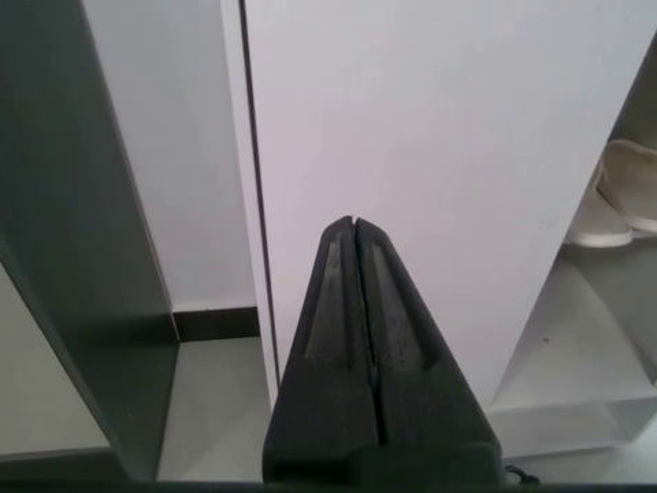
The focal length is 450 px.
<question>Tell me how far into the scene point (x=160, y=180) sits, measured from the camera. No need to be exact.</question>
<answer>515 mm</answer>
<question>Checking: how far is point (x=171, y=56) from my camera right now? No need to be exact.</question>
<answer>436 mm</answer>
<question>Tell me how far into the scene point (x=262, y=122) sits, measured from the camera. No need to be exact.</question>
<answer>238 mm</answer>
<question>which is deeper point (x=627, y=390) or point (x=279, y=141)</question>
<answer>point (x=627, y=390)</answer>
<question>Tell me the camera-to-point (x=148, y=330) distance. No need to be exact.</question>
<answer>530 mm</answer>
